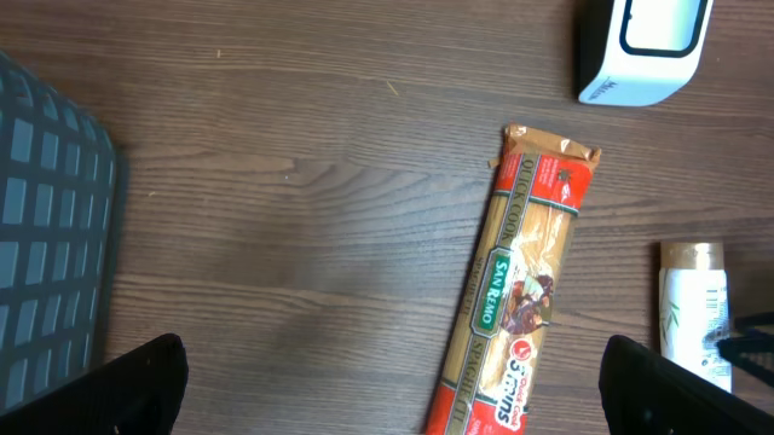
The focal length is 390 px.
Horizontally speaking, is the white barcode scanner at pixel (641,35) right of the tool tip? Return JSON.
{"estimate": true}
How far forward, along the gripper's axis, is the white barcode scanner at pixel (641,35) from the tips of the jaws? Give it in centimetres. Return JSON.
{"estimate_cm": 31.2}
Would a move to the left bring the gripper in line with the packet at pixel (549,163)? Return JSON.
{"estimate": false}
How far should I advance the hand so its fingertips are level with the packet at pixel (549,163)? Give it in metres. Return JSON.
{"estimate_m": 0.274}
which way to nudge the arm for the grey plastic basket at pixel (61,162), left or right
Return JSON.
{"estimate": "left"}
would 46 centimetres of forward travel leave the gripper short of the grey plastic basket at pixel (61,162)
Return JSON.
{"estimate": false}
